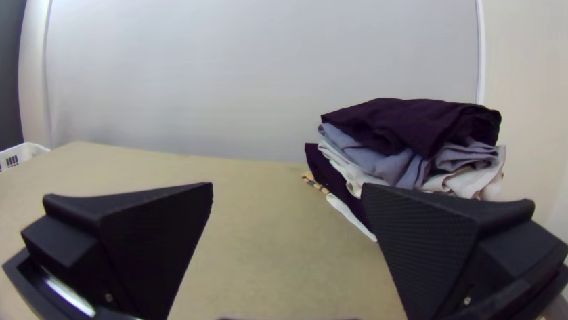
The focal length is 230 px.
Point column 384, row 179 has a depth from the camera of 0.261 meters.
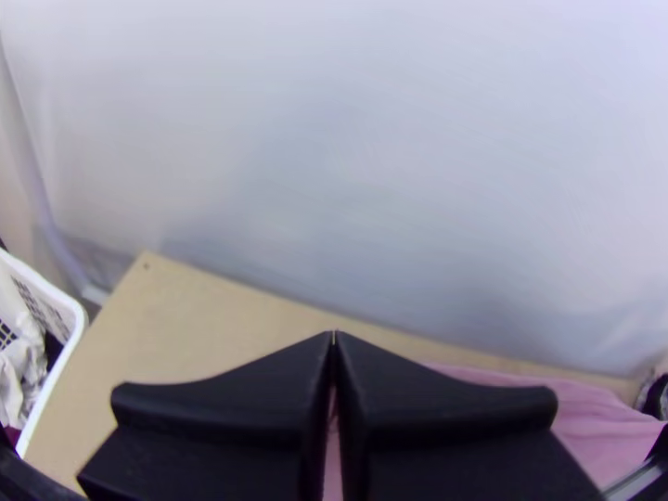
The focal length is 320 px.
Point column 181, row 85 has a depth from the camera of 0.312 meters.
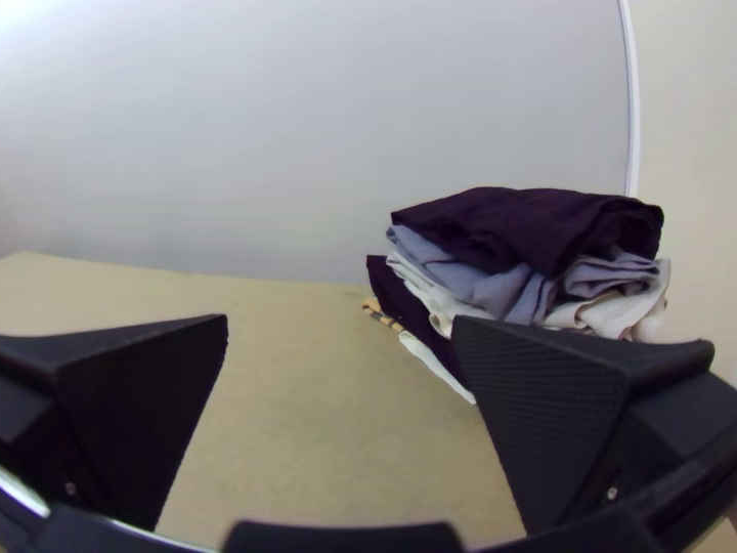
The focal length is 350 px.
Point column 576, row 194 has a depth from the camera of 0.256 meters.
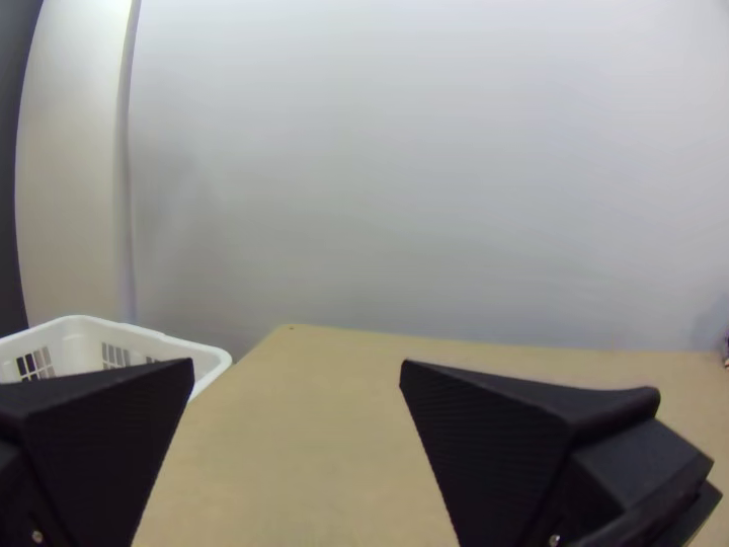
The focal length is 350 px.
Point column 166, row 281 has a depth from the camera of 0.676 meters.
